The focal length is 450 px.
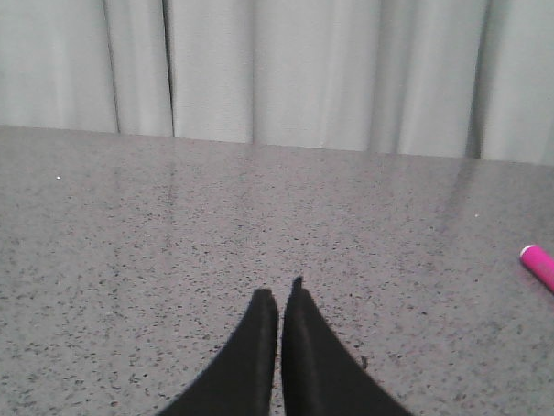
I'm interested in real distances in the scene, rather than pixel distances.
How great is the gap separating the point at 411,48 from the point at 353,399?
0.573 metres

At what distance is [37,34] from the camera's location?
56.3 cm

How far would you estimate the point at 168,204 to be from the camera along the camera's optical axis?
40.5 cm

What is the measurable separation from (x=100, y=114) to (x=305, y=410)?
1.972 feet

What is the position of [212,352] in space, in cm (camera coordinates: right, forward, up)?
(-3.3, 23.8, -7.5)

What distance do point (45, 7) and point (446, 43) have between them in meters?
0.491

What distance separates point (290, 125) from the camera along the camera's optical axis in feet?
2.030

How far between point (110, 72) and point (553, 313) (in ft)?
1.792

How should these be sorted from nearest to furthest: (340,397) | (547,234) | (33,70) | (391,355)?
(340,397)
(391,355)
(547,234)
(33,70)

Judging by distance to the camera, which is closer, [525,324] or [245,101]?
[525,324]

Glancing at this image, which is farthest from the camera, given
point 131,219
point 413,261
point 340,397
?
point 131,219

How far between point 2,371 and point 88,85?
0.448 m

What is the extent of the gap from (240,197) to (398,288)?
184 mm

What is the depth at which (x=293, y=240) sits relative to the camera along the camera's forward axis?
35.6 cm

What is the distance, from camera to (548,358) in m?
0.250

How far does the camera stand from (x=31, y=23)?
21.97 inches

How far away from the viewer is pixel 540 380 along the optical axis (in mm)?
234

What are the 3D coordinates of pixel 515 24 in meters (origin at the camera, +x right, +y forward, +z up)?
(0.293, 0.551, 0.226)

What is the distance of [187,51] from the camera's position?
56.1 centimetres

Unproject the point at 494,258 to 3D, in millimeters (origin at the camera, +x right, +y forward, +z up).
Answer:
(168, 352, -39)

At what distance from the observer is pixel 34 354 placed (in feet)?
0.756

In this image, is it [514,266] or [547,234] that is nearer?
[514,266]
